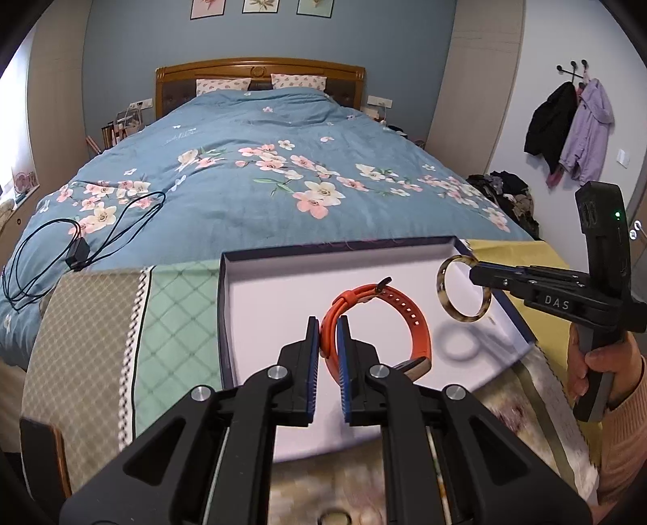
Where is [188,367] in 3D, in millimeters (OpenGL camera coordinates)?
(-117, -91, -174)

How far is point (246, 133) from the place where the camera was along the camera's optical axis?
0.782 metres

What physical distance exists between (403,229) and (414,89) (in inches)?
89.80

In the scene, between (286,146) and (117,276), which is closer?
(117,276)

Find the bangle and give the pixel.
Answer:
(441, 278)

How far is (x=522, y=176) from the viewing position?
1316mm

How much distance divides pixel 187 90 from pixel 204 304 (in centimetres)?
212.7

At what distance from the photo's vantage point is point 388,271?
296 mm

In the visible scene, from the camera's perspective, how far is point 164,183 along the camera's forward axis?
22.97 inches

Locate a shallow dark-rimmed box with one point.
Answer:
(263,298)

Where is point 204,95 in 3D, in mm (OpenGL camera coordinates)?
(-885, 1200, -1362)

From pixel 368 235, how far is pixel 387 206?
135 millimetres

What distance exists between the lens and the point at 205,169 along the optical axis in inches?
21.38

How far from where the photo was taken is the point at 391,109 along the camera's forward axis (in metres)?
2.061

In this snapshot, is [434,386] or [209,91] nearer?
[434,386]

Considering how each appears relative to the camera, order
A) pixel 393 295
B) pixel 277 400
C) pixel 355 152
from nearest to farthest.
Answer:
1. pixel 277 400
2. pixel 393 295
3. pixel 355 152

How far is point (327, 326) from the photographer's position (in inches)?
4.86

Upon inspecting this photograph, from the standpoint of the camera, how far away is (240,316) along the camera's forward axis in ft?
0.729

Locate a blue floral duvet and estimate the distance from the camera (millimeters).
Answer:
[263, 182], 510 millimeters

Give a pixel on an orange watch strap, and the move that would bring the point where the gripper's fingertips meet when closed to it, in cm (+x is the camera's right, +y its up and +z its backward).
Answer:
(408, 318), offset (5.0, -0.1, -1.2)

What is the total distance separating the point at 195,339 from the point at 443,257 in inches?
12.95
